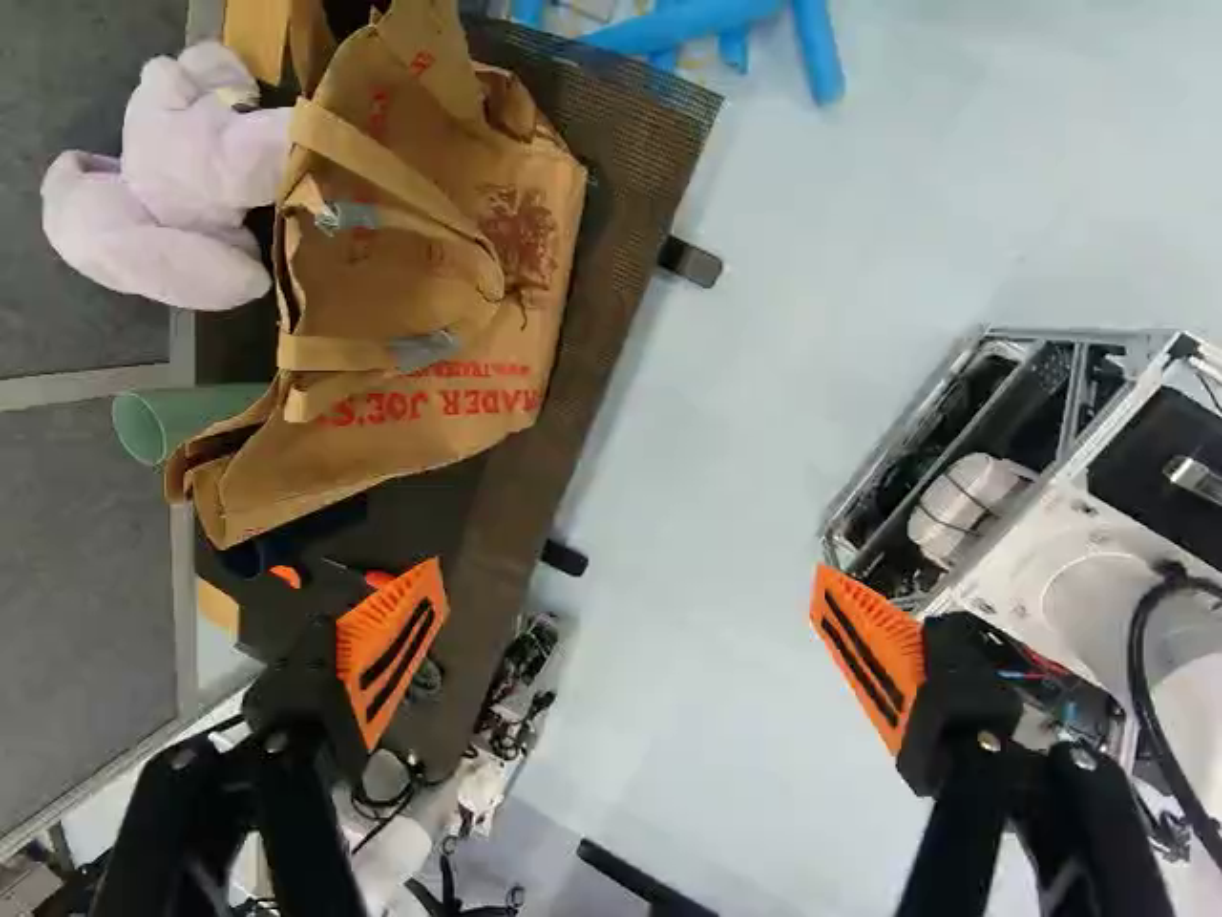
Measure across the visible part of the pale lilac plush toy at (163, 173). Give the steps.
True size: about 23.6 cm
Edges: (148, 297), (179, 56)
Size in the image = sqrt((179 - 148)^2 + (297 - 56)^2) = 243 px
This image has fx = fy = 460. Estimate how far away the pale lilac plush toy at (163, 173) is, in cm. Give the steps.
Depth = focal length * true size / size in the image = 460 * 23.6 / 243 = 44.7 cm
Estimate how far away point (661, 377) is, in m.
1.143
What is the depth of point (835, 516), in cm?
106.6
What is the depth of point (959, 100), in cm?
81.3
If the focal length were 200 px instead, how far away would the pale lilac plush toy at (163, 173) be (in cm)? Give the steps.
Depth = focal length * true size / size in the image = 200 * 23.6 / 243 = 19.4 cm
